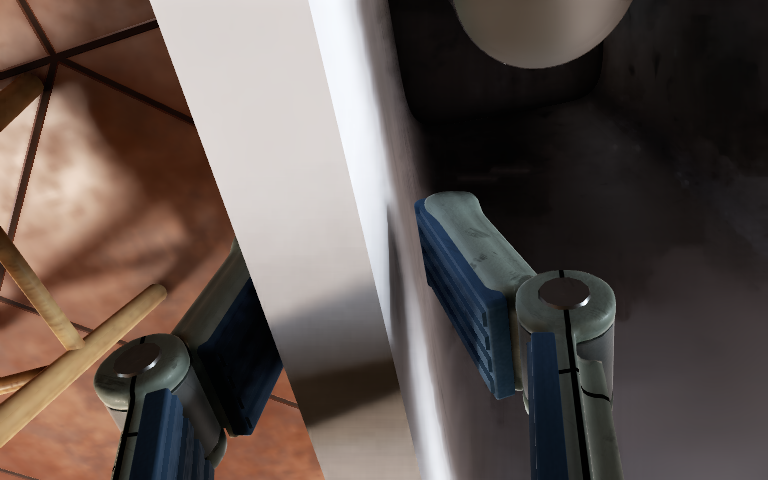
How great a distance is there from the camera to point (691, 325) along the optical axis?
0.333m

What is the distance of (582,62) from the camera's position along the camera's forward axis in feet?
2.079

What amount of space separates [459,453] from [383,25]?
0.724ft

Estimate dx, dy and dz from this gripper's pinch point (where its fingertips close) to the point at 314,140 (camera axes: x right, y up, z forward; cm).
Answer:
(-0.4, 2.0, -5.5)

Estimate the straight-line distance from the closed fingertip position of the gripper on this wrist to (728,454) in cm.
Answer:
22.8

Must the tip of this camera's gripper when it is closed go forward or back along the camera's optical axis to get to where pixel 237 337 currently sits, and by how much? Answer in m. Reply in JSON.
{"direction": "back", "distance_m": 0.024}

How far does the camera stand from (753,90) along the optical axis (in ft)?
1.222

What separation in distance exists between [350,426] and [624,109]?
0.559 meters

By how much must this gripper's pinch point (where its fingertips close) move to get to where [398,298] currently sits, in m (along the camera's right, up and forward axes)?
(0.008, -0.004, -0.008)

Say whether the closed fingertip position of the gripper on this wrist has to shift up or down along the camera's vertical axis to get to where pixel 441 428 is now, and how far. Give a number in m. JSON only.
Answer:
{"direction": "down", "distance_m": 0.062}

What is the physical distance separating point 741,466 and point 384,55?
24.0 cm

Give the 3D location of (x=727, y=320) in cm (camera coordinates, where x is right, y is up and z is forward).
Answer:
(19.5, -4.6, 33.1)

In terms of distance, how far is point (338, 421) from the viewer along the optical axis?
0.097 meters

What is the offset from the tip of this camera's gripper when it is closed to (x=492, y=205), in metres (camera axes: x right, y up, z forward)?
(0.096, 0.037, 0.365)

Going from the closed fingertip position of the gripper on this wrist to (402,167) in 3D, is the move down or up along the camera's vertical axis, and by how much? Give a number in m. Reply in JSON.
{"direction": "up", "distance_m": 0.039}

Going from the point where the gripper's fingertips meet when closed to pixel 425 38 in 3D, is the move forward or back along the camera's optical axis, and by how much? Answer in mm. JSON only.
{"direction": "forward", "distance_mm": 492}

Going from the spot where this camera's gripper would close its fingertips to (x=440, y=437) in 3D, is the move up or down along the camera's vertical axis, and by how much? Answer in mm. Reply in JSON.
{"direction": "down", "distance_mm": 59}

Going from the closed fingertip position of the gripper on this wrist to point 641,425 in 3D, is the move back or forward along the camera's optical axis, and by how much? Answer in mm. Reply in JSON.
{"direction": "forward", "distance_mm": 157}

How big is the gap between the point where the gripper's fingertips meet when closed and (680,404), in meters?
0.235

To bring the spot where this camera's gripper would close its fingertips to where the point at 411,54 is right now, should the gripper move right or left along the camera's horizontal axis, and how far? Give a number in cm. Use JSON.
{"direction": "right", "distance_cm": 3.4}
